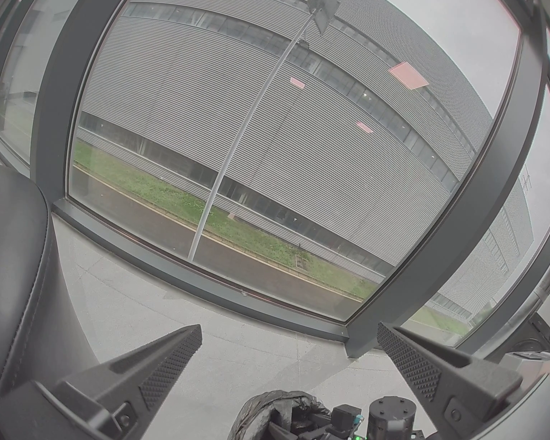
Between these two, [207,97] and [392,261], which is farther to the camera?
[392,261]

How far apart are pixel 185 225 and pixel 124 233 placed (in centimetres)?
27.5

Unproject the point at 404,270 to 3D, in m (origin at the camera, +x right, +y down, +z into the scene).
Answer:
(0.517, 0.197, 0.627)

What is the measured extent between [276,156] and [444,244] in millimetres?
653

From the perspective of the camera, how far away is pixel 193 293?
0.61 metres

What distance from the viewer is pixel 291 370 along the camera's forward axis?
1.688 feet

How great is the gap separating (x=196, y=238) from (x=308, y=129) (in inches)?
19.69

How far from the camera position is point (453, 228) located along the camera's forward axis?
494 millimetres

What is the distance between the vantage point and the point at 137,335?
394 millimetres

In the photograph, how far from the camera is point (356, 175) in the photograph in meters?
0.54

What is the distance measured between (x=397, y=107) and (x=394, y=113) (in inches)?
0.92

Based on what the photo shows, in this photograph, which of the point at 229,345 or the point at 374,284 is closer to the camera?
the point at 229,345

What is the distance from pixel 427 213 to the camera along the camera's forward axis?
1.878ft

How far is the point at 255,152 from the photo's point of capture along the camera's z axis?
1.707ft

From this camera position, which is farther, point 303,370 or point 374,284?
point 374,284

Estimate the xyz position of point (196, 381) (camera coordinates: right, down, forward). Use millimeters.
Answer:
(-217, 420, 367)

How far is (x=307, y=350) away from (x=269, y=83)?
0.91 metres

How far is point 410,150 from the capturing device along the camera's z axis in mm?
495

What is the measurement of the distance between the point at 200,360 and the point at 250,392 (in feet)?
0.57

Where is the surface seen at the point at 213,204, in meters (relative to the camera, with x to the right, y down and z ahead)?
(-0.194, -0.050, 0.579)

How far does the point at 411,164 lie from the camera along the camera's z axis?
512mm
